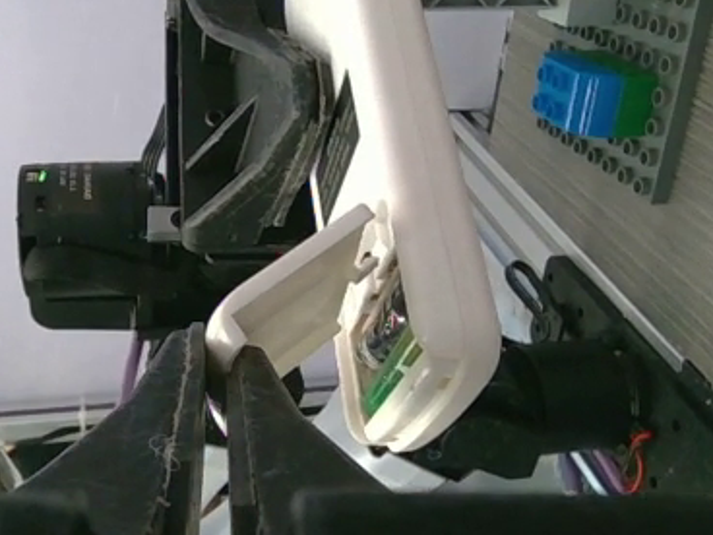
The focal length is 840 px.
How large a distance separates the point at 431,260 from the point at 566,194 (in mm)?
434

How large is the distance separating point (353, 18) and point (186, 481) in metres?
0.113

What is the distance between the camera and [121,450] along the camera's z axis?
89 mm

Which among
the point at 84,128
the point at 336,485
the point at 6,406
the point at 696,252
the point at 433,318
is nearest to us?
the point at 336,485

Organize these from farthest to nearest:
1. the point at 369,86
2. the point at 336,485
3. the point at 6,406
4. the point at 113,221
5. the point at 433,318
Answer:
the point at 6,406 → the point at 113,221 → the point at 369,86 → the point at 433,318 → the point at 336,485

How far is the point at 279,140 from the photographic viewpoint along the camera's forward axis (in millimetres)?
186

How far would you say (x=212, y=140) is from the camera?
0.761 ft

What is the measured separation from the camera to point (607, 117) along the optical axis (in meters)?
0.452

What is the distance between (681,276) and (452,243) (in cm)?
34.4

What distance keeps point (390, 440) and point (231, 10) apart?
0.464 ft

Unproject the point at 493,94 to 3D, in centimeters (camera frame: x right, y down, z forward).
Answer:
(11.1, -14.6, 72.6)

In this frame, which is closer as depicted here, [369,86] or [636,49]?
[369,86]

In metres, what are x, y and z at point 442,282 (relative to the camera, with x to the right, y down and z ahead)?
(0.014, 0.002, 0.142)

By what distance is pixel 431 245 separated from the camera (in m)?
0.145

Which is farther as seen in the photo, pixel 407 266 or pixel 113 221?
pixel 113 221

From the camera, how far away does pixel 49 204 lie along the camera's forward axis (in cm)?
31.4

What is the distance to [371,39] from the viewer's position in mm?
164

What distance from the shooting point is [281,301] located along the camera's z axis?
0.488 feet

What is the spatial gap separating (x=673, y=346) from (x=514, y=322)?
0.173m

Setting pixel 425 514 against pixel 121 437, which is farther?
pixel 121 437

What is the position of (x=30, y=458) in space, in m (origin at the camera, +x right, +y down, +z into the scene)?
(-0.312, 0.183, 0.766)

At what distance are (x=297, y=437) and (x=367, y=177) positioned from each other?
2.93 inches

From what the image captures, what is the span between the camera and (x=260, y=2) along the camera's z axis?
0.264 m
